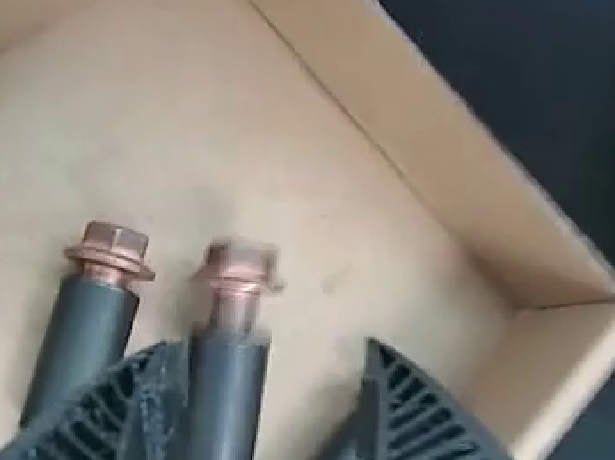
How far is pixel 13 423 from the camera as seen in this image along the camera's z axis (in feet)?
0.606

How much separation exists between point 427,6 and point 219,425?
0.464 feet

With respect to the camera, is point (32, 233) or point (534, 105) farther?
point (534, 105)

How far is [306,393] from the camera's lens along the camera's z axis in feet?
0.681

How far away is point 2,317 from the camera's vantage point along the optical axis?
18.9cm

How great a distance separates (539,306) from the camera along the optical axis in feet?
0.738

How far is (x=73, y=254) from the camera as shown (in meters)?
0.182

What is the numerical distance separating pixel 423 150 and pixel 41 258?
0.102 metres

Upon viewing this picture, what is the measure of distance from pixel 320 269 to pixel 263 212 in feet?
0.070

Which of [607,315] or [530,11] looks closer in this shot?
[607,315]

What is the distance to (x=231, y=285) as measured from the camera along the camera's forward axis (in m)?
0.192

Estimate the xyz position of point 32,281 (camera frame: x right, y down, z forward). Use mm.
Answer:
(-67, 13, 193)

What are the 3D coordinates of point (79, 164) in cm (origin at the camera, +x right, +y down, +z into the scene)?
(-5.8, -1.7, 20.2)

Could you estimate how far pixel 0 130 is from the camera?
0.198 metres

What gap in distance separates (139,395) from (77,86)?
0.114m

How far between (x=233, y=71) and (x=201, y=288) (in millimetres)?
60

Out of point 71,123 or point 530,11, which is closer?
point 71,123

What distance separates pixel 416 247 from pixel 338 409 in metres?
0.050

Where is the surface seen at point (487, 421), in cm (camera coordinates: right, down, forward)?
(4.3, 4.6, 20.0)

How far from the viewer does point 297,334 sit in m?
0.210

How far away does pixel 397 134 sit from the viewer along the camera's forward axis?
0.715 ft
